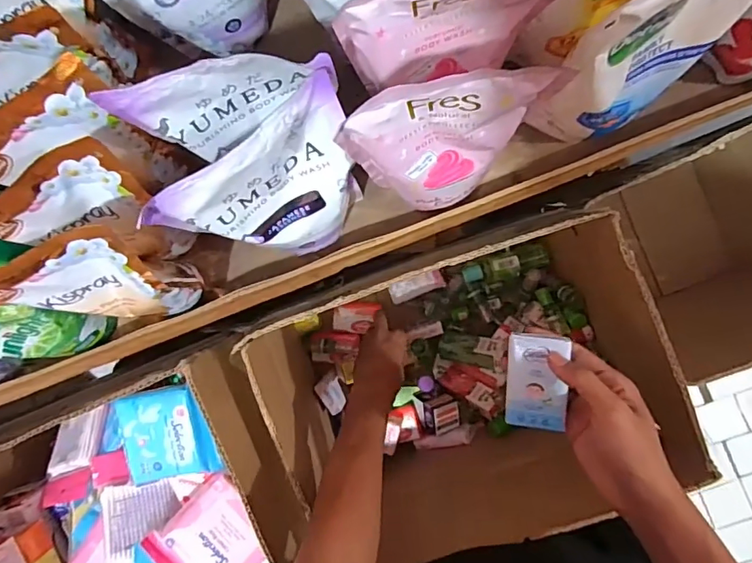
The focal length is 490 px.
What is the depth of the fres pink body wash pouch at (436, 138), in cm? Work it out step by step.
Edge pixels: (522, 68), (416, 210)
Real span: about 12.0 cm
Span in the image = sqrt((522 - 416)^2 + (210 - 68)^2) = 177 px
Distance from the camera = focal length * real span / span in the image = 490 * 12.0 / 177 = 33.2 cm
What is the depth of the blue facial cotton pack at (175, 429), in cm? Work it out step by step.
Edge pixels: (157, 388), (181, 475)
Real span: about 9.2 cm
Span in the image = sqrt((181 - 157)^2 + (475 - 388)^2) = 90 px
Distance from the camera = focal length * real span / span in the image = 490 * 9.2 / 90 = 50.1 cm
